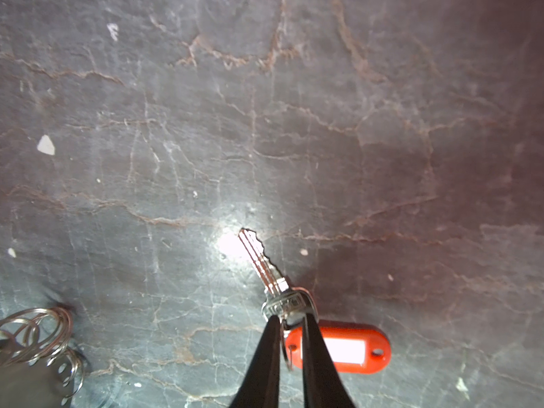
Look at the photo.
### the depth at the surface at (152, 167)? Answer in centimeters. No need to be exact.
10 centimeters, roughly.

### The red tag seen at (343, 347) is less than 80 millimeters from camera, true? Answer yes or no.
no

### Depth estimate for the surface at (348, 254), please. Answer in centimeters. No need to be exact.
Somewhere near 10 centimeters.

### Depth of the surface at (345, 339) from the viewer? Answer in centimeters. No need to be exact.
Roughly 10 centimeters from the viewpoint.

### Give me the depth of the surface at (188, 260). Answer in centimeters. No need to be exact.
The depth is 11 centimeters.

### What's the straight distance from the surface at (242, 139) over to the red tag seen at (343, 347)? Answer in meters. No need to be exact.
About 0.10 meters.

